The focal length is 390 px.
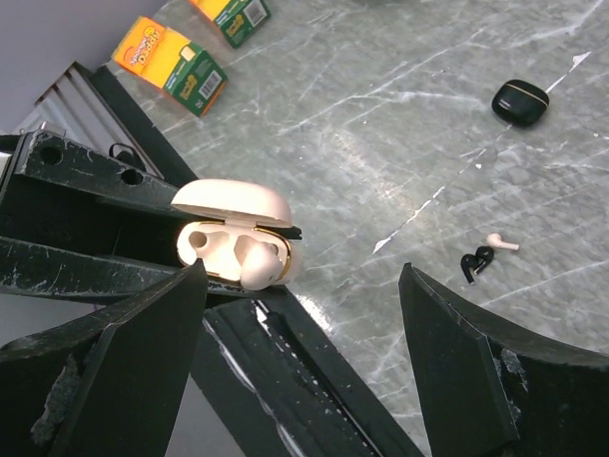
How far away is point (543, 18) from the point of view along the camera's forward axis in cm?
44.1

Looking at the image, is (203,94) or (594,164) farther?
(203,94)

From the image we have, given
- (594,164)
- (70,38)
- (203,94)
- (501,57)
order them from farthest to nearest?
1. (70,38)
2. (203,94)
3. (501,57)
4. (594,164)

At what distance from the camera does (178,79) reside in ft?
1.597

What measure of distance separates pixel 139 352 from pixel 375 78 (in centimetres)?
46.5

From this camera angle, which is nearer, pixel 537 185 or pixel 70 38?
pixel 537 185

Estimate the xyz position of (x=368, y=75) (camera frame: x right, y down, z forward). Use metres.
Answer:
(0.081, -0.192, 0.489)

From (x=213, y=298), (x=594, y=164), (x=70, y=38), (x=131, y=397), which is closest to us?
(x=131, y=397)

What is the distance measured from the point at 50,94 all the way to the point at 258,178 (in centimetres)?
40.4

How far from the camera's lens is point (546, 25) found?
439 millimetres

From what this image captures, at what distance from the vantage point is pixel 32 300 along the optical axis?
0.569 meters

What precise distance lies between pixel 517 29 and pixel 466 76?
0.080m

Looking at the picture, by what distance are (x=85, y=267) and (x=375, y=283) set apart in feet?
1.061

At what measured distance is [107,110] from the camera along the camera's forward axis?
0.604 metres

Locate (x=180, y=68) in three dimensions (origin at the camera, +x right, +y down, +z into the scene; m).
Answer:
(-0.155, -0.199, 0.488)

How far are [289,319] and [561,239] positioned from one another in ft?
1.008

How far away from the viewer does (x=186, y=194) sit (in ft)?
0.536

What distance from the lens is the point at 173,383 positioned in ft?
0.387

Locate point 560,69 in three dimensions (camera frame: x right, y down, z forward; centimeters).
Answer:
(28.6, -17.8, 42.6)

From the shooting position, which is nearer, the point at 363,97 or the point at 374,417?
the point at 374,417

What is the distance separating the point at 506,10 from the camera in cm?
45.5

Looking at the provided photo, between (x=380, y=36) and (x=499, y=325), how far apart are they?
0.489m

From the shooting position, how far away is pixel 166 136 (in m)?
0.561
